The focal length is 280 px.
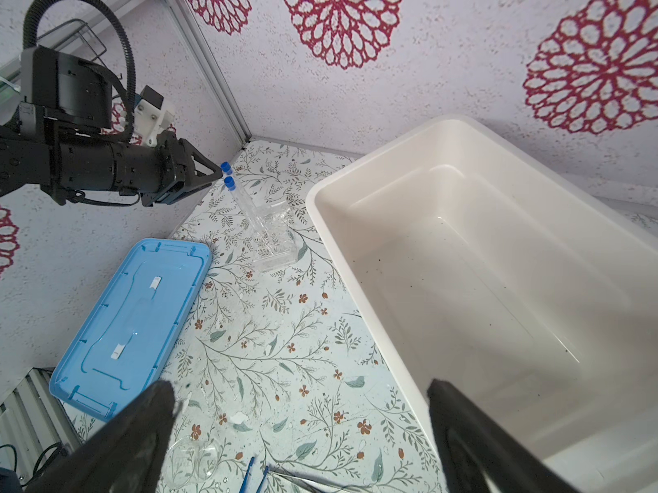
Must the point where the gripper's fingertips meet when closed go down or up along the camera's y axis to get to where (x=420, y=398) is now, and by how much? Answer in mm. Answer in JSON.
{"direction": "down", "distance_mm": 62}

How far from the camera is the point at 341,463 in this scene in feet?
1.17

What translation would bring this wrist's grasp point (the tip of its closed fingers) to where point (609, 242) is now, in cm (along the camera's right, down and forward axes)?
(25.6, -5.2, 17.4)

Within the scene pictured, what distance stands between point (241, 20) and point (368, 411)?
69.9 cm

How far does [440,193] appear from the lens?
45.9cm

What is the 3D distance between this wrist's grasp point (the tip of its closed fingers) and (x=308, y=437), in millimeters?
341

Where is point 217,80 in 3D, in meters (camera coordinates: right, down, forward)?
(-0.294, -0.407, 0.686)

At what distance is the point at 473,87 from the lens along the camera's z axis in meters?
0.45

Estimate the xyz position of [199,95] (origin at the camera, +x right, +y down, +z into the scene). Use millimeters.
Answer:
(-340, -371, 680)

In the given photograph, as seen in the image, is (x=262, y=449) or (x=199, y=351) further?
(x=199, y=351)

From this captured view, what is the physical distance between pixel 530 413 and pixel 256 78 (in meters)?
0.75

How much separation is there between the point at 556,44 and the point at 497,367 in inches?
15.23

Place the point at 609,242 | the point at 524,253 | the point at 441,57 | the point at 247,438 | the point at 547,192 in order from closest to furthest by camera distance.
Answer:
1. the point at 609,242
2. the point at 547,192
3. the point at 524,253
4. the point at 247,438
5. the point at 441,57

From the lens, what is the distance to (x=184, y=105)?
0.66 meters

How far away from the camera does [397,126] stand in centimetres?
56.4

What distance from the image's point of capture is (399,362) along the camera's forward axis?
0.24 m

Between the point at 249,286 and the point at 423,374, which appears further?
the point at 249,286

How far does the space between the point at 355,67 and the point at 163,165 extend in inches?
14.84

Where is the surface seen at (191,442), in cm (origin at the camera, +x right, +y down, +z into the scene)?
(-20.7, 27.6, 40.2)

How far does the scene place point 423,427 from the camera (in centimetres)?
21.6

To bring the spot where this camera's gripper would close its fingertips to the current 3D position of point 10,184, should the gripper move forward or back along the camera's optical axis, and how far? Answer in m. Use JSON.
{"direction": "forward", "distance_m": 0.126}

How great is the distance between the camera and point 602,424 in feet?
0.66

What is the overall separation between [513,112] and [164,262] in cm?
71.4

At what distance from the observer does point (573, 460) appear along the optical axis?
7.57 inches

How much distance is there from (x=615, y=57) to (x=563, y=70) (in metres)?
0.04

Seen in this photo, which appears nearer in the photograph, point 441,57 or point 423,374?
point 423,374

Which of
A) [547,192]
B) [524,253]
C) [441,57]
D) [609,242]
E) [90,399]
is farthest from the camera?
[90,399]
